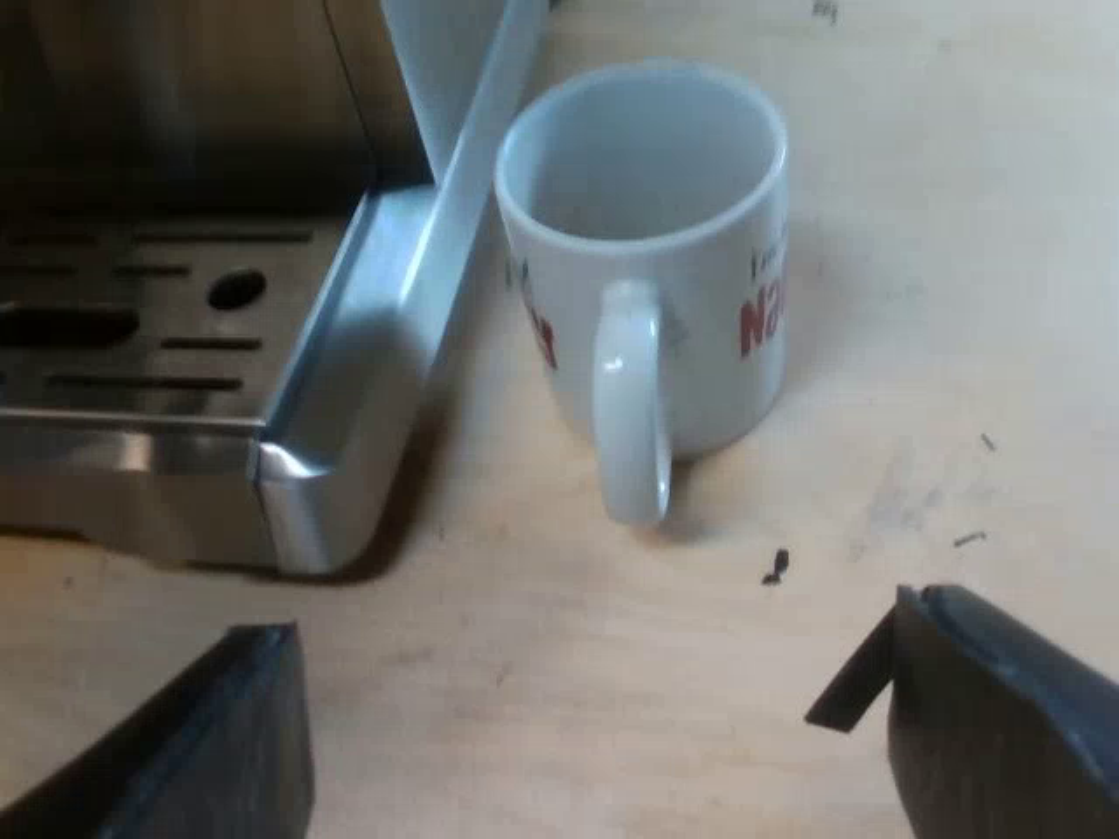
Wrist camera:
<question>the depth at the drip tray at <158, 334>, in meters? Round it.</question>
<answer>0.33 m</answer>
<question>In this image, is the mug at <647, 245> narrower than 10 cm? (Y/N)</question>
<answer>Y</answer>
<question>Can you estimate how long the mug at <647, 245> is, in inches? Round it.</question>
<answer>5 in</answer>
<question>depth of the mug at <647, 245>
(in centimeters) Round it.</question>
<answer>27 cm</answer>
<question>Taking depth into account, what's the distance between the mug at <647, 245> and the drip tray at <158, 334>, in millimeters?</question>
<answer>158 mm</answer>
